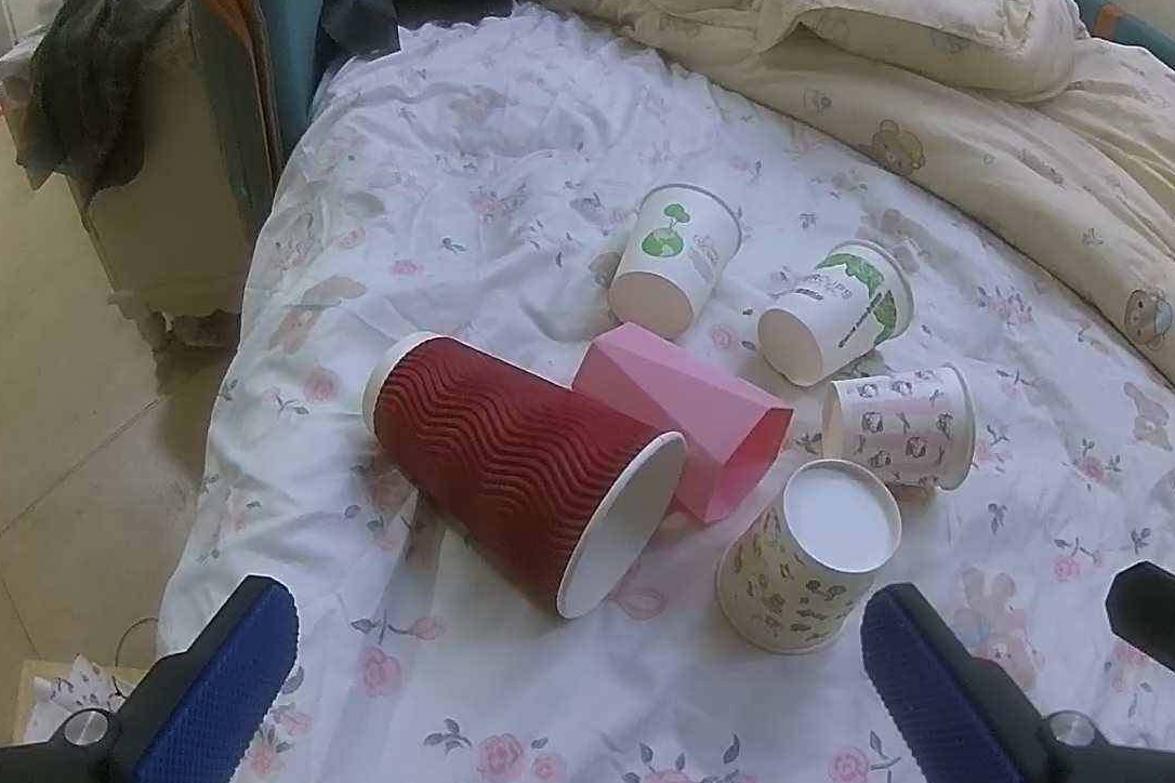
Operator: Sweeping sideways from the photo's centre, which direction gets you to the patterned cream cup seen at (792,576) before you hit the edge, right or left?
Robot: right
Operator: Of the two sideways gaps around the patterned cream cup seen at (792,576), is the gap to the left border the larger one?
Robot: yes
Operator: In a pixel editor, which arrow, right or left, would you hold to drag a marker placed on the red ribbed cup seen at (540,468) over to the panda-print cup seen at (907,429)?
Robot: right
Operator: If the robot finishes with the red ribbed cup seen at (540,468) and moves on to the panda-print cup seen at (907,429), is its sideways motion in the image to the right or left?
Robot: right
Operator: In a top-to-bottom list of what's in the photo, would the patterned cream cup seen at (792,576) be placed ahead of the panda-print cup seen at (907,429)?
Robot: no
